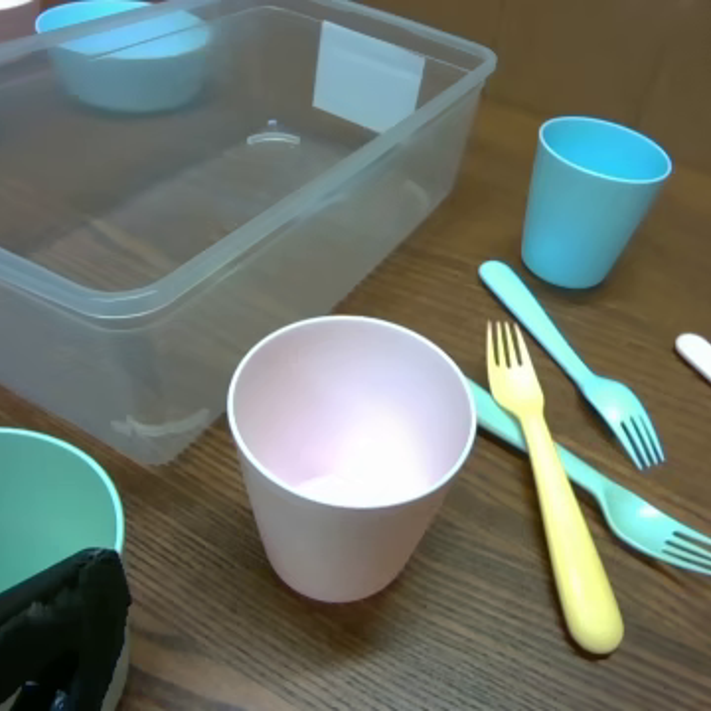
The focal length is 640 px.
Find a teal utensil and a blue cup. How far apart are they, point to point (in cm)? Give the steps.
Teal utensil: at (605, 392), depth ≈ 32.3 cm
Blue cup: at (573, 190), depth ≈ 34.7 cm
Gap in the image plane ≈ 10.8 cm
Depth gap = 34.7 − 32.3 = 2.4 cm
Distance = √(gap in the image plane² + depth gap²) = √(10.8² + 2.4²) = 11.1 cm
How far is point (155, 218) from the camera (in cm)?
38.8
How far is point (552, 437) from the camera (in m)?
0.311
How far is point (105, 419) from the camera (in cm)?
25.0
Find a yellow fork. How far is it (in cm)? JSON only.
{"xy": [587, 599], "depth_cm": 24.0}
